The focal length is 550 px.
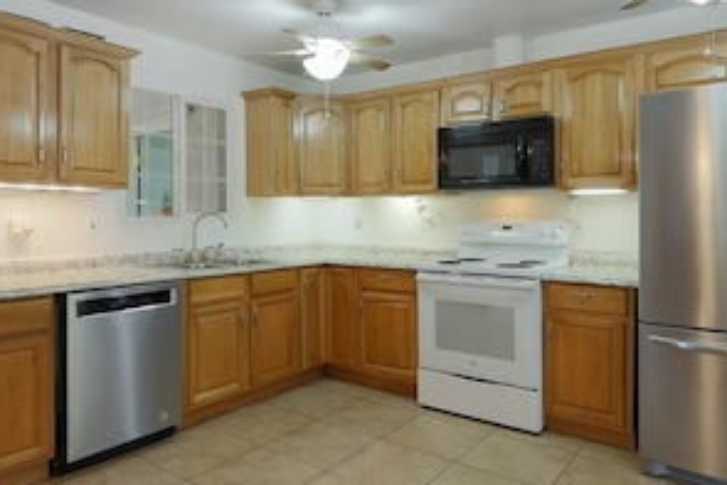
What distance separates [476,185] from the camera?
12.3 feet

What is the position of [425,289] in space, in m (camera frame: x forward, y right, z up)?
(3.65, 0.41, -0.30)

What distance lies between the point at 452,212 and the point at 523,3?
165cm

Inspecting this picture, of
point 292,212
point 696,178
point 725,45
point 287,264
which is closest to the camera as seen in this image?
point 696,178

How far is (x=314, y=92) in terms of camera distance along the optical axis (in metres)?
4.98

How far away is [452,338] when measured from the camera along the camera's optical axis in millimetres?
3529

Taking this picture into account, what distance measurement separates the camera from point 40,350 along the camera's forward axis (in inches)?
103

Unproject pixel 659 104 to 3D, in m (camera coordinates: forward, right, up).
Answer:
(2.62, 1.42, 0.67)

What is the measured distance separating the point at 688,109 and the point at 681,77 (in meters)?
0.72

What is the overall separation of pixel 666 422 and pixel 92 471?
2.81 m

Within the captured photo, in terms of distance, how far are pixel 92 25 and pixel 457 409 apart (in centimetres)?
338

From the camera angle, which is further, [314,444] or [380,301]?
[380,301]

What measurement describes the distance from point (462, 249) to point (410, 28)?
1653 millimetres

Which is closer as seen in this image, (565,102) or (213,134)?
(565,102)

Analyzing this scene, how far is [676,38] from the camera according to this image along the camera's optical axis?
3.13 metres

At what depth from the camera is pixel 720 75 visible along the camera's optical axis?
118 inches

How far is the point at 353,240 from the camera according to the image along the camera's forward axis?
5080 millimetres

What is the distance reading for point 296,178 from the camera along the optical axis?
14.9 ft

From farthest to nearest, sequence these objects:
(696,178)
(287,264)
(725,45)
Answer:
(287,264), (725,45), (696,178)

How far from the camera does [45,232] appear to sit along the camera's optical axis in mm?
3274

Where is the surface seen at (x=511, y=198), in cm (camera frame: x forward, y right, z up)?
(409, 110, 34)

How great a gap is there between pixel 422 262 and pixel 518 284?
100cm

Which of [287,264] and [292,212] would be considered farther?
[292,212]
